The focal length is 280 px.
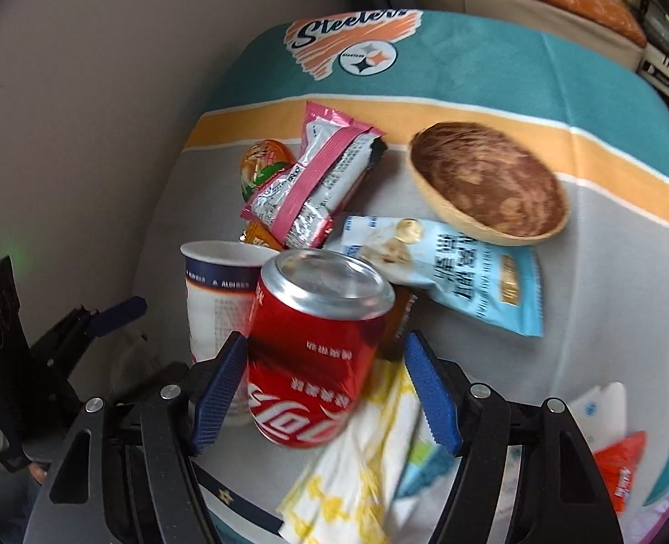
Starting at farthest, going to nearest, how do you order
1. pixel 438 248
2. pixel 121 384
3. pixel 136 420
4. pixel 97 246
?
pixel 97 246, pixel 121 384, pixel 438 248, pixel 136 420

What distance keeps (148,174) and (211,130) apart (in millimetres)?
109

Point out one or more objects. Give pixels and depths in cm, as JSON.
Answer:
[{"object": "red can", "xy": [316, 349], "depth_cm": 10.2}, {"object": "yogurt cup", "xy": [213, 299], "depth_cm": 12.2}]

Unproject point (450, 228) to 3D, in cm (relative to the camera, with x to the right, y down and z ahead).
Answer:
(6.5, -2.4, 14.6)

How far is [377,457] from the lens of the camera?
4.23 inches

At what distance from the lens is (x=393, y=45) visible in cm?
21.3

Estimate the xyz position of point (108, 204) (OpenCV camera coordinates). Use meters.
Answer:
(-0.270, -0.079, 0.249)

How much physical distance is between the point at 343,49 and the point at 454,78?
0.400 feet

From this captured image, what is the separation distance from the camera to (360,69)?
220 mm

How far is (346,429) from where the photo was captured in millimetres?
124

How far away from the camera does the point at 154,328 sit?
0.771ft

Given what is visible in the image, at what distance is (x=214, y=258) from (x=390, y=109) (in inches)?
7.08

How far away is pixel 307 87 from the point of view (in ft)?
0.762

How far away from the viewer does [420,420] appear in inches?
4.21

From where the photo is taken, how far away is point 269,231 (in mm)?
186

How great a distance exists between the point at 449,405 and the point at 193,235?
0.248m

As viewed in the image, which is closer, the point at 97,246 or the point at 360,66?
the point at 360,66

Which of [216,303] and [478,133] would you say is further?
[478,133]
